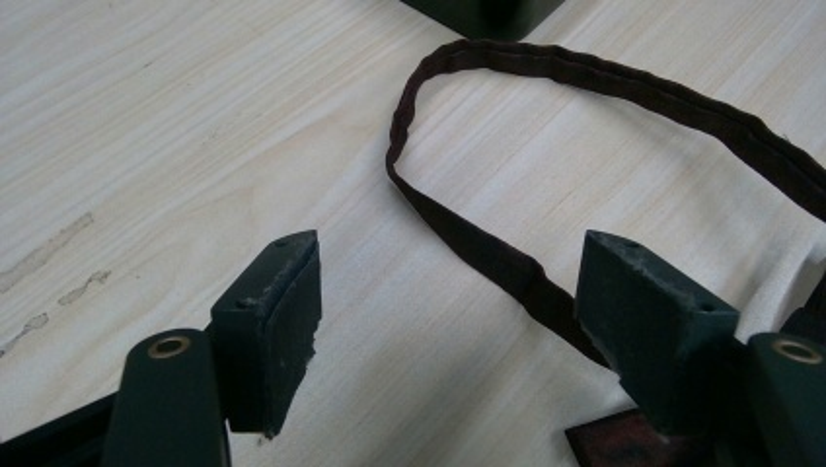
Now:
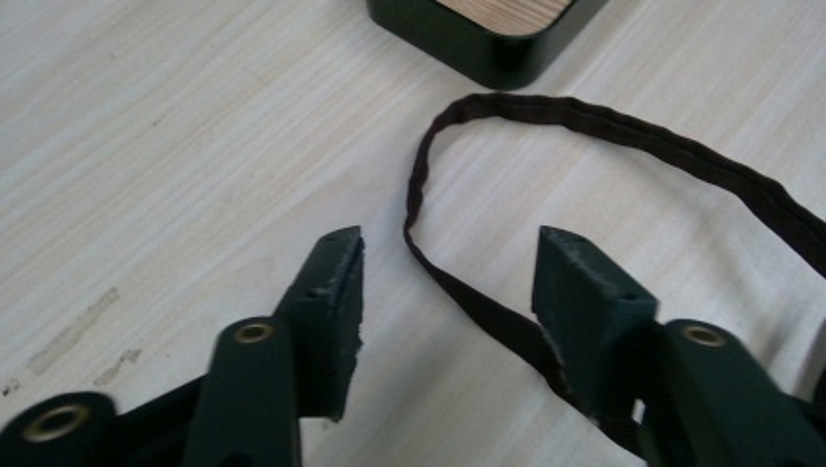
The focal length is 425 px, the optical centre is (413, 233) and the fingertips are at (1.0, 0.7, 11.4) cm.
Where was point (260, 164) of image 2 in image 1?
[248, 104]
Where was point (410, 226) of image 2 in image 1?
[394, 161]
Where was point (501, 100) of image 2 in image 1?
[489, 47]
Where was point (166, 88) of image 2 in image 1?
[161, 34]
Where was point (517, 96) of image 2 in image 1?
[504, 44]
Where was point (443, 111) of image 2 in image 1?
[430, 53]
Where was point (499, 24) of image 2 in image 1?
out of view
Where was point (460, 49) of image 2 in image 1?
[451, 6]
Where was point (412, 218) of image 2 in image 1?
[396, 152]
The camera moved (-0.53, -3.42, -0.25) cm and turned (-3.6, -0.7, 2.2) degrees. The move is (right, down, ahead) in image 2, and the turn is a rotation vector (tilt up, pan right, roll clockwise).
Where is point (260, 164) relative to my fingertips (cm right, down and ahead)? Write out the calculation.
Match in image 1: (248, 104)
Lens distortion: small
Without the rotation = (248, 104) rotated by (3.6, 0.7, -2.2) degrees = (245, 81)
Disparity in y = 81 - 164 = -83 px
Pixels from centre = 81 - 233 = -152 px
Depth = (focal length * move down - pixels from centre * move ahead) / disparity = (425 * (-3.42) - (-152) * (-0.25)) / (-83) = (-1453.5 - 38) / (-83) = -1491.5 / (-83) = 18.0 cm
Right of the camera = (x - centre x) * depth / focal length = (260 - 413) * 18.0 / 425 = -6.5 cm
Down from the camera = (y - centre y) * depth / focal length = (164 - 233) * 18.0 / 425 = -2.9 cm
Offset = (right, down, depth) - fingertips = (-6.5, -2.9, 18.0) - (1.0, 0.7, 11.4) = (-7.5, -3.6, 6.6) cm
Would the fingertips close on that exact spot? no
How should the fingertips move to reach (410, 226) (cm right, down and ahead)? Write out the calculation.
Match in image 1: (394, 161)
Lens distortion: small
Without the rotation = (394, 161) rotated by (3.6, 0.7, -2.2) degrees = (396, 134)
Disparity in y = 134 - 226 = -92 px
Pixels from centre = 134 - 233 = -99 px
Depth = (focal length * move down - pixels from centre * move ahead) / disparity = (425 * (-3.42) - (-99) * (-0.25)) / (-92) = (-1453.5 - 24.75) / (-92) = -1478.25 / (-92) = 16.1 cm
Right of the camera = (x - centre x) * depth / focal length = (410 - 413) * 16.1 / 425 = -0.1 cm
Down from the camera = (y - centre y) * depth / focal length = (226 - 233) * 16.1 / 425 = -0.3 cm
Offset = (right, down, depth) - fingertips = (-0.1, -0.3, 16.1) - (1.0, 0.7, 11.4) = (-1.1, -1.0, 4.7) cm
Would the fingertips close on that exact spot? no
